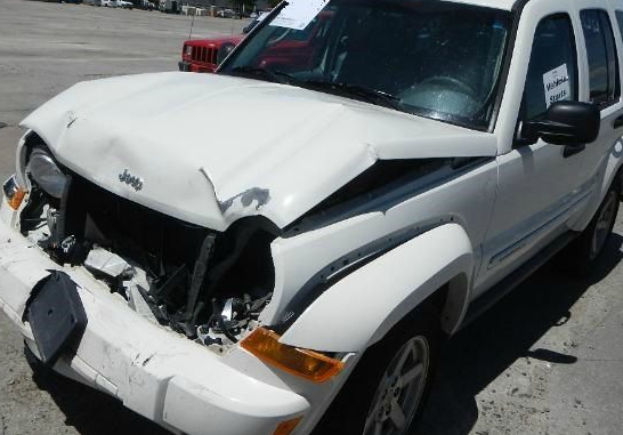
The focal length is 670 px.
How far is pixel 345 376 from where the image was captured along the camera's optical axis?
84.2 inches

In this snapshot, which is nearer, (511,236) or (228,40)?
(511,236)

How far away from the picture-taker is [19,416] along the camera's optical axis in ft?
9.61

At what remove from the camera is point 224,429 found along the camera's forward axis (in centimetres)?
200

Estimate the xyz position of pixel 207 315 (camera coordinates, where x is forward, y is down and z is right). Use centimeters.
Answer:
(232, 34, -36)

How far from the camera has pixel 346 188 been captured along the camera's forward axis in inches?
92.8

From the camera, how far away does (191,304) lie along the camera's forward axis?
7.48ft

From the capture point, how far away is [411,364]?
274 centimetres

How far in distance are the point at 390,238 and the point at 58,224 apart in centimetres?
135

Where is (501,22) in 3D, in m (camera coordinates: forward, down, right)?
(3.31, -0.96, 0.94)

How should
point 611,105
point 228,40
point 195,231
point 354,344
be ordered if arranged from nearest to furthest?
1. point 354,344
2. point 195,231
3. point 611,105
4. point 228,40

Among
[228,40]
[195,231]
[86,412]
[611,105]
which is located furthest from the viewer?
[228,40]

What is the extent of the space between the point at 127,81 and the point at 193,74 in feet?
1.44

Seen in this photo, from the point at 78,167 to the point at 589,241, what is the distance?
388cm

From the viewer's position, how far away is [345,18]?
3755 millimetres

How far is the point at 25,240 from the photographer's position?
111 inches

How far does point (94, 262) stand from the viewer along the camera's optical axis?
8.57 ft

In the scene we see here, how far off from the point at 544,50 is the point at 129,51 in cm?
1822

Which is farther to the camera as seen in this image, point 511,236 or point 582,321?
point 582,321

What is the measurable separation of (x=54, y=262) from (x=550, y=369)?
279cm

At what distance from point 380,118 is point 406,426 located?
51.4 inches

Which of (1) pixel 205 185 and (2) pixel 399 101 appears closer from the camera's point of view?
(1) pixel 205 185

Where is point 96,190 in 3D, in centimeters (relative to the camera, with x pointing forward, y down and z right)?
(273, -11, -89)
